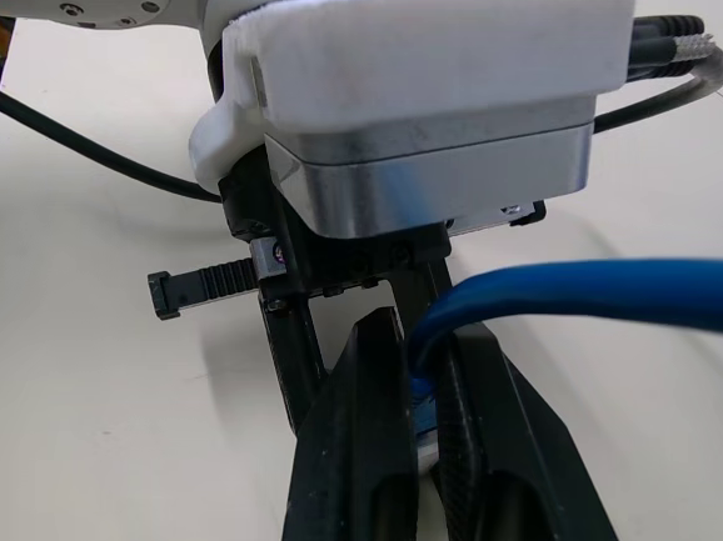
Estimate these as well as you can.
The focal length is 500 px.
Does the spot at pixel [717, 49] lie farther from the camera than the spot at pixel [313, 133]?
Yes

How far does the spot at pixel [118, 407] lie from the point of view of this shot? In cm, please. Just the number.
15.6

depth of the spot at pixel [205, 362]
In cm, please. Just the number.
16.5

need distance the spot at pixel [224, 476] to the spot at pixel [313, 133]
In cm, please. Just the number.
11.9

